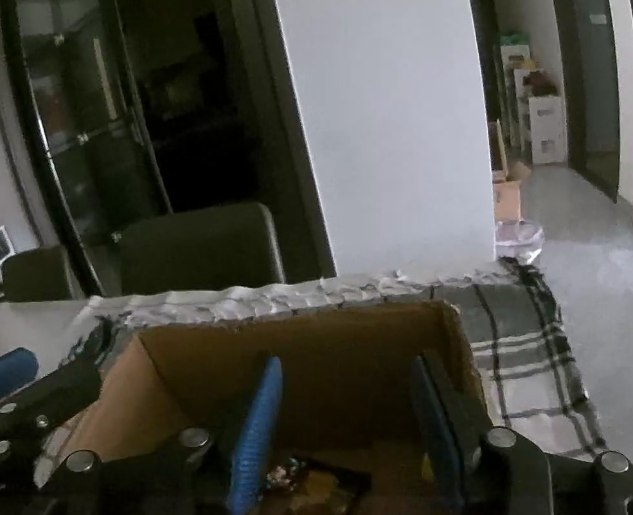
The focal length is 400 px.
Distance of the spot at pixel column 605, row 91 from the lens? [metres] 1.987 metres.
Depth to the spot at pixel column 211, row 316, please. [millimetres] 574 millimetres.
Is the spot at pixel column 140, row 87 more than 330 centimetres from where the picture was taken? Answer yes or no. No.
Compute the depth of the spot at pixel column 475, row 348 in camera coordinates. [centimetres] 38.9 centimetres.
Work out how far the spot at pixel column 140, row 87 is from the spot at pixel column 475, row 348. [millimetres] 1576 millimetres.
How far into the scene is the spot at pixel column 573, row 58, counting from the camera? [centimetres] 232.6 centimetres.
